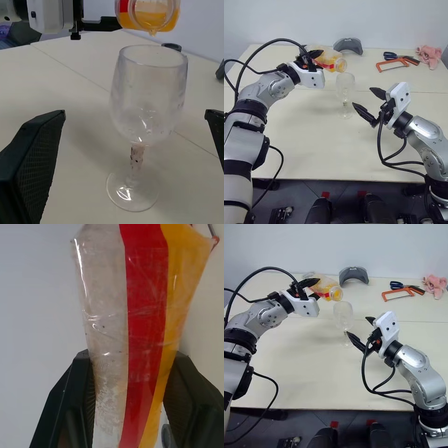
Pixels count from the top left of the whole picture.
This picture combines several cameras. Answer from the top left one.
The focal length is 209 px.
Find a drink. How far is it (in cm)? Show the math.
Position in the image: (152, 19)
Edge pixels: (115, 4), (179, 9)
Size in the image = √((179 − 115)² + (9 − 4)²) = 64 px
Real size ≈ 5.4 cm
Distance = focal length × real size ÷ size in the image = 209 × 5.4 ÷ 64 = 17.6 cm
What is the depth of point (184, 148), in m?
0.31
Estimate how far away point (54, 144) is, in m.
0.09
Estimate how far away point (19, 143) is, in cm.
6.7
